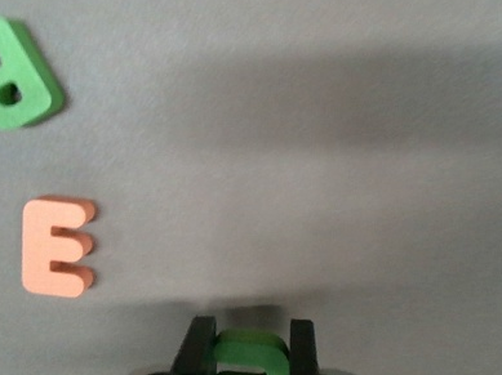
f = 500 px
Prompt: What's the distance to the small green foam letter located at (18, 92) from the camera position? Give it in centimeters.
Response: 15.7 centimeters

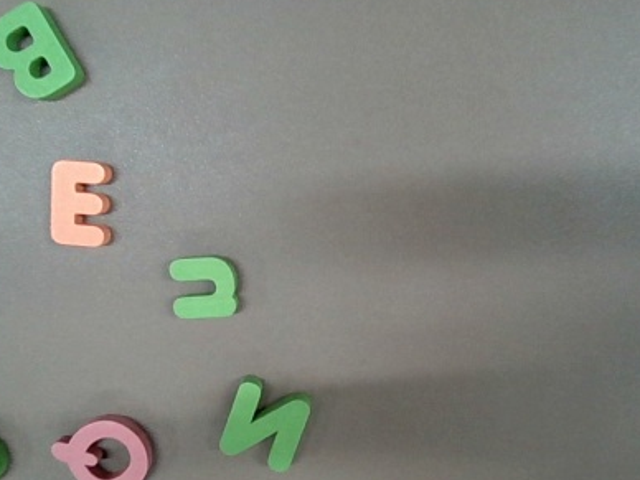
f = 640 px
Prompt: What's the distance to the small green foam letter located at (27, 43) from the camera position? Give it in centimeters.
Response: 23.4 centimeters

